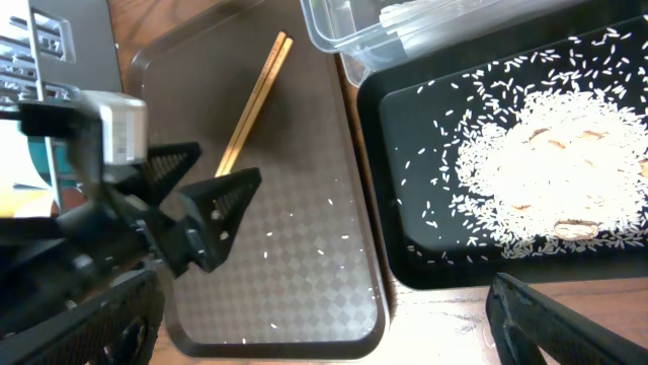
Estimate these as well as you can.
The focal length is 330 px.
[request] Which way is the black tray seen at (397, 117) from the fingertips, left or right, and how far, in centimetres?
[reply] 7.1 centimetres to the right, approximately.
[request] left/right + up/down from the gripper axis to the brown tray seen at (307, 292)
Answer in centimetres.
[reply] Go 1.6 centimetres to the left and 18.4 centimetres down.
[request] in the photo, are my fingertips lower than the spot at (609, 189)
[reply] Yes.
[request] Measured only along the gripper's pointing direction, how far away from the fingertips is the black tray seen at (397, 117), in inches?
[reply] 9.4 inches in the pointing direction.
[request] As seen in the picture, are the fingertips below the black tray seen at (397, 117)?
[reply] Yes.
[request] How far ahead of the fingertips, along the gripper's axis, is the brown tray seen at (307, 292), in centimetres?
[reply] 20.0 centimetres.
